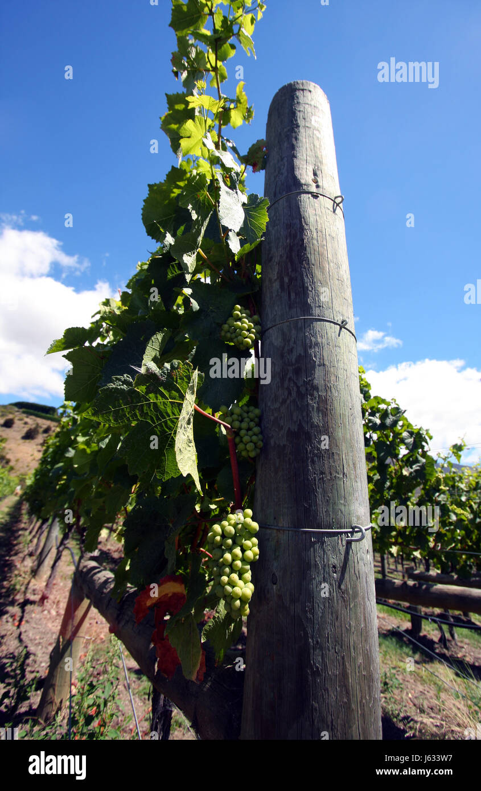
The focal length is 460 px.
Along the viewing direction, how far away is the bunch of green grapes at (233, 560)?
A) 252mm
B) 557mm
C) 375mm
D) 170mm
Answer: B
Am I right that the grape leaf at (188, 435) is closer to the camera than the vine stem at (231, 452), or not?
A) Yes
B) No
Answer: A
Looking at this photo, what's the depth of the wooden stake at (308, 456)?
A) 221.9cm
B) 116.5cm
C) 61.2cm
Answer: C
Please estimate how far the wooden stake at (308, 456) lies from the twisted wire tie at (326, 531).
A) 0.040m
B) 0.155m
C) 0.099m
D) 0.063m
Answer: C
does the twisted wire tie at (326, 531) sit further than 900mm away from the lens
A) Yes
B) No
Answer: B
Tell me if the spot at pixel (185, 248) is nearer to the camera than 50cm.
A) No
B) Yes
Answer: A
